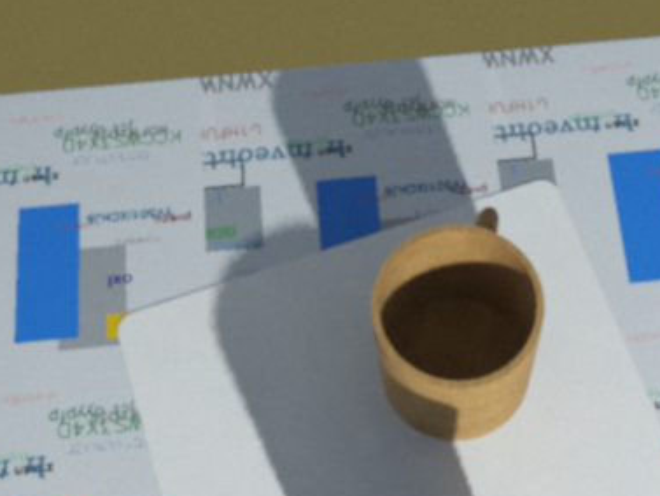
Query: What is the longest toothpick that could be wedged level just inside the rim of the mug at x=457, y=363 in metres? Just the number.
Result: 0.080
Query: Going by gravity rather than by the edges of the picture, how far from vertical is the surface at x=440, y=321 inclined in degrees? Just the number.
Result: 90
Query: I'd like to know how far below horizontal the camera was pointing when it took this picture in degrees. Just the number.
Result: 67
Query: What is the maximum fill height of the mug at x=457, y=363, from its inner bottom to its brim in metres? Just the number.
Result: 0.099
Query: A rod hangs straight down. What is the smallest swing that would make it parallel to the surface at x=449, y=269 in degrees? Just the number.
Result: 0
